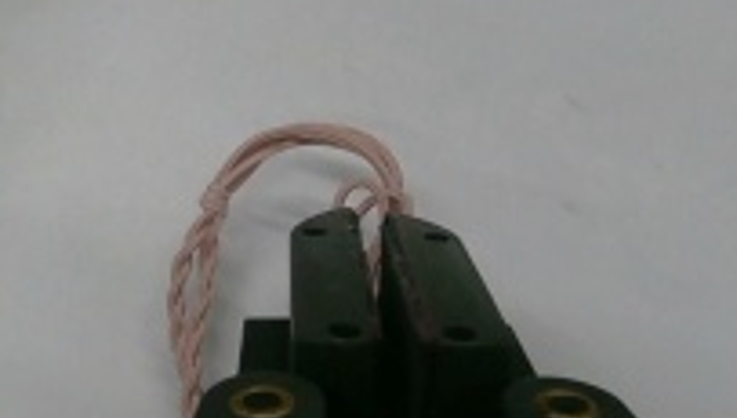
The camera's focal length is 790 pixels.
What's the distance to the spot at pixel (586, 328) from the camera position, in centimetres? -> 13.4 centimetres, roughly.
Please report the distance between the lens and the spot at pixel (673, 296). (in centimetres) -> Looks like 13.9 centimetres.
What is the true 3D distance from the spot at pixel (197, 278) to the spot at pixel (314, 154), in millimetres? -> It's about 35 millimetres.
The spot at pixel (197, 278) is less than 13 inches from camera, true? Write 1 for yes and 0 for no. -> 1
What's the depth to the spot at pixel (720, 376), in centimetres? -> Depth: 13.0 centimetres.
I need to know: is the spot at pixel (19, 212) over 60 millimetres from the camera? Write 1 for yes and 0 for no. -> 1
